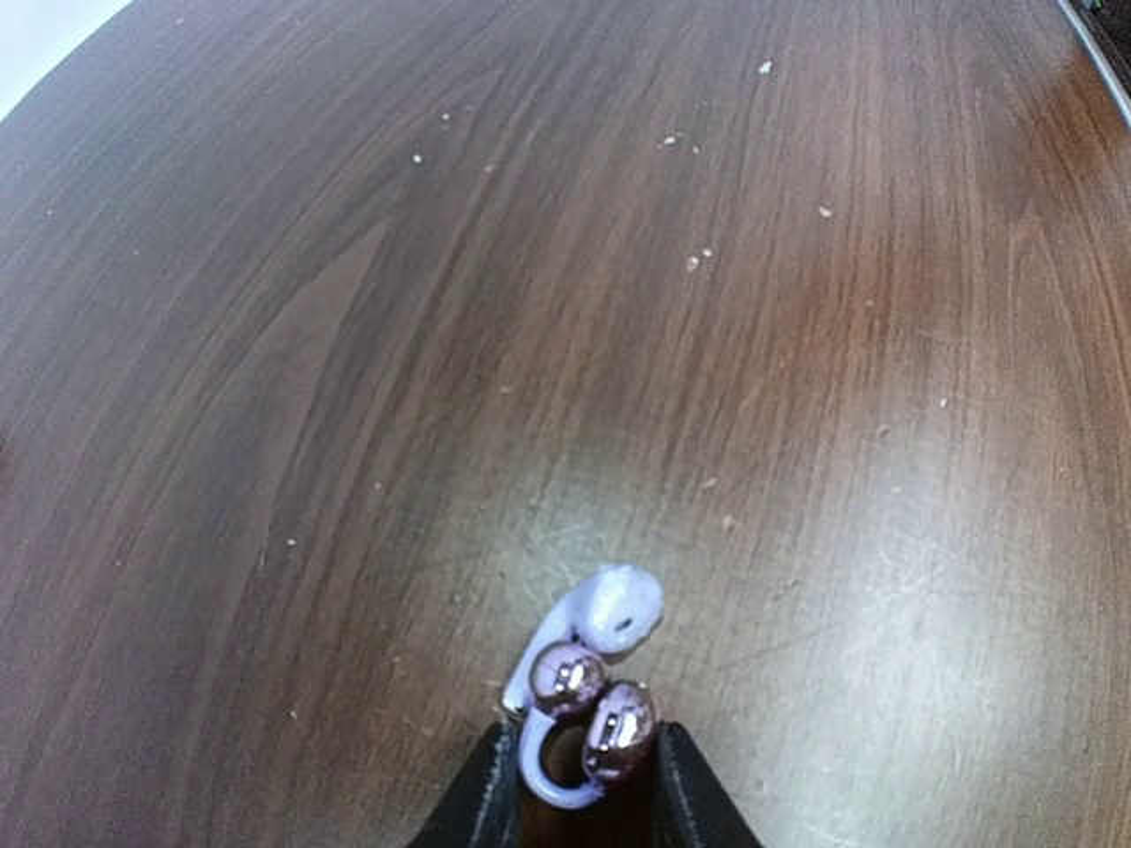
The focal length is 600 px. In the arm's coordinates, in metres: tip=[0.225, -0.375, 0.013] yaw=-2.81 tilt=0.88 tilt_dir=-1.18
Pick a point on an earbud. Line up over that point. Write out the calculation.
Earbud: at (605, 622)
Where the gripper would land: (587, 749)
Error right in the picture ≈ 0.003 m
Error up in the picture ≈ 0.022 m
Picture right, in the arm's axes = (cos(yaw), sin(yaw)) = (cos(-2.81), sin(-2.81)) = (-0.946, -0.326)
Picture up, in the arm's axes = (-sin(yaw), cos(yaw)) = (0.326, -0.946)
Move = error right * picture right + error up * picture up = 0.003 * (-0.946, -0.326) + 0.022 * (0.326, -0.946) = (0.004, -0.022) m
New position = tip + move = (0.225, -0.375) + (0.004, -0.022) = (0.229, -0.397) m
Distance to move = sqrt(0.004^2 + (-0.022)^2) = 0.022 m
Lined up already (within 0.02 m)? 0.022 >= 0.02, so no
